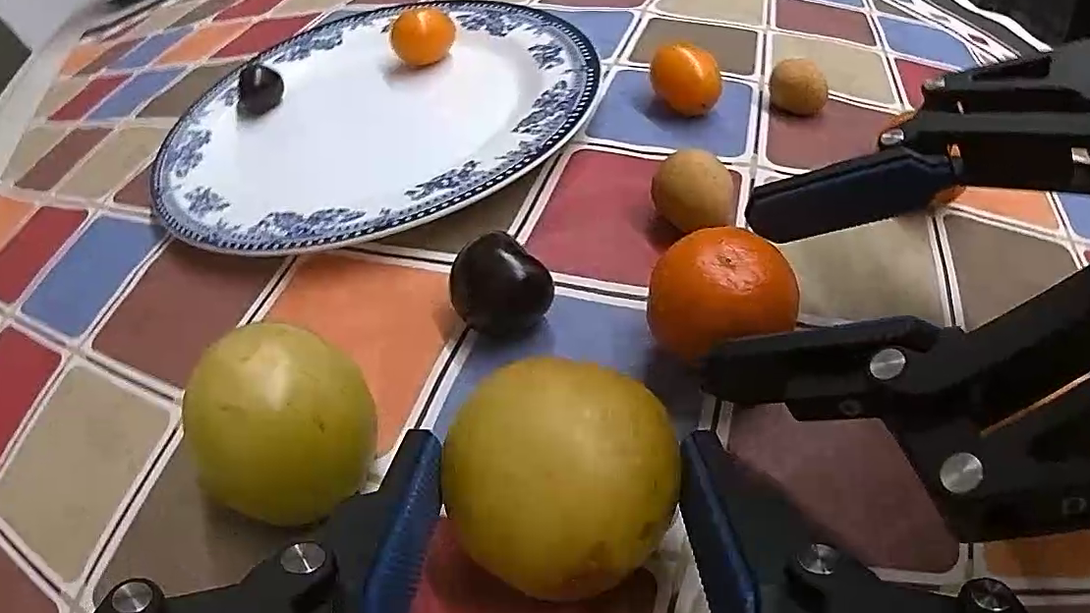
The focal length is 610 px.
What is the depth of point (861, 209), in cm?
14.5
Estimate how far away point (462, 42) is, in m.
0.305
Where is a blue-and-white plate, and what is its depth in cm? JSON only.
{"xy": [367, 148], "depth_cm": 24.2}
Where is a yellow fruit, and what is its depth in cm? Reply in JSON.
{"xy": [557, 464], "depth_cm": 9.9}
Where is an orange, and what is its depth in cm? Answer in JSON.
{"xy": [721, 282], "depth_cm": 14.0}
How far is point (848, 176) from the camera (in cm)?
14.1
